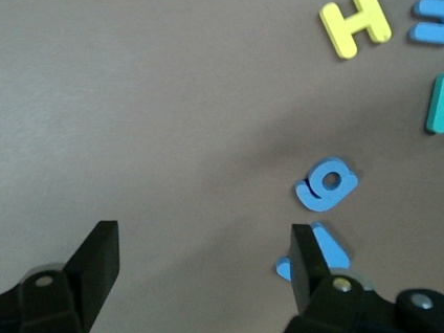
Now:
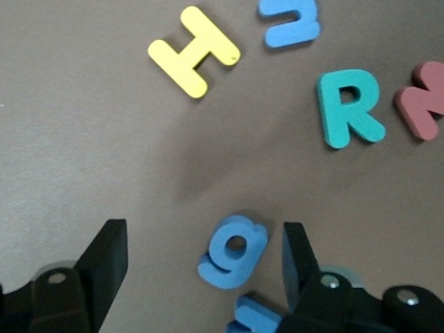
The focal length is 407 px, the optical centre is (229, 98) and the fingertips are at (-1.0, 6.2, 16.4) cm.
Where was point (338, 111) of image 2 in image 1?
out of view
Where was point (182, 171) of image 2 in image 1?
[310, 110]
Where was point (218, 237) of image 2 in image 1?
[320, 168]
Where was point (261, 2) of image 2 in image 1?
[421, 1]
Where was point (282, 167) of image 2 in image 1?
[386, 133]
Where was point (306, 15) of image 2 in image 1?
out of view
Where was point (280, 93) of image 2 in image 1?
[406, 76]
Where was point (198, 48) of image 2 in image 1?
[361, 20]
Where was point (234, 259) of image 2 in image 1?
[326, 190]
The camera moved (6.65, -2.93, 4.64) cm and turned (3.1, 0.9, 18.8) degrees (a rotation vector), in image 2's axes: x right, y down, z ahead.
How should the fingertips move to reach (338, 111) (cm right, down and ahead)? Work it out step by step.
Match in image 1: out of view, so can't triangulate
Depth by eye ~ 17.9 cm
Right of the camera = (x - centre x) * depth / focal length = (338 - 229) * 17.9 / 407 = 4.8 cm
Down from the camera = (y - centre y) * depth / focal length = (111 - 98) * 17.9 / 407 = 0.6 cm
From the fingertips = (right, down, depth) - fingertips = (4.8, 0.6, 17.9) - (-1.0, 6.2, 16.4) = (5.8, -5.6, 1.5) cm
Would closing now pinch that exact spot? no
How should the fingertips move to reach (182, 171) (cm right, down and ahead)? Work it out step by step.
Match in image 1: (310, 110)
Lens distortion: small
Without the rotation = (310, 110) rotated by (-3.1, -0.9, -18.8) degrees = (307, 106)
Parallax in x = 307 - 182 = 125 px
Pixels from centre = 307 - 229 = 78 px
Depth = (focal length * move right - pixels from centre * move ahead) / parallax = (407 * 6.65 - 78 * 4.64) / 125 = (2706.55 - 361.92) / 125 = 2344.63 / 125 = 18.8 cm
Right of the camera = (x - centre x) * depth / focal length = (182 - 229) * 18.8 / 407 = -2.2 cm
Down from the camera = (y - centre y) * depth / focal length = (171 - 98) * 18.8 / 407 = 3.4 cm
From the fingertips = (right, down, depth) - fingertips = (-2.2, 3.4, 18.8) - (-1.0, 6.2, 16.4) = (-1.2, -2.8, 2.4) cm
Would closing now pinch that exact spot? no
